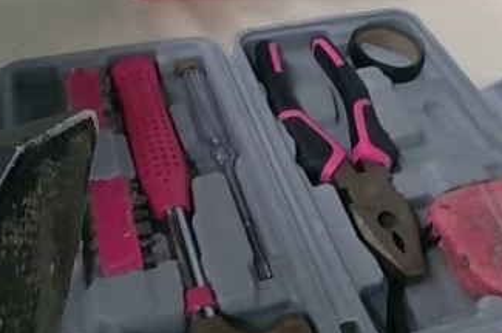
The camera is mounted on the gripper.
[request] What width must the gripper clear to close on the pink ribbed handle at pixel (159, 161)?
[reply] 0.8 inches
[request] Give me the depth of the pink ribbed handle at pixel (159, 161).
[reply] 10.7 inches
